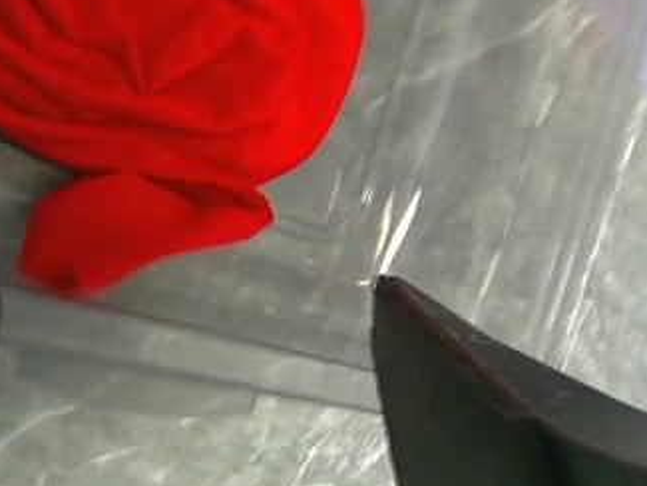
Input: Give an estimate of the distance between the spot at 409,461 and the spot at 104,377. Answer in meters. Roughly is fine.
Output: approx. 0.23 m
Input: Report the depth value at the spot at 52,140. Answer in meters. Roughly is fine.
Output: approx. 0.27 m
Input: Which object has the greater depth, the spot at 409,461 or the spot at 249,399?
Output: the spot at 249,399
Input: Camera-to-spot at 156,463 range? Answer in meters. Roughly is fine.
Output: approx. 0.36 m
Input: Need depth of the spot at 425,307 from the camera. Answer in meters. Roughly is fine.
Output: approx. 0.13 m
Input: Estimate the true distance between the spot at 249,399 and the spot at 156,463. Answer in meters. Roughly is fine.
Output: approx. 0.06 m
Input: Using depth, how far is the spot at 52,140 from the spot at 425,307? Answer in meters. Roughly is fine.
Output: approx. 0.18 m
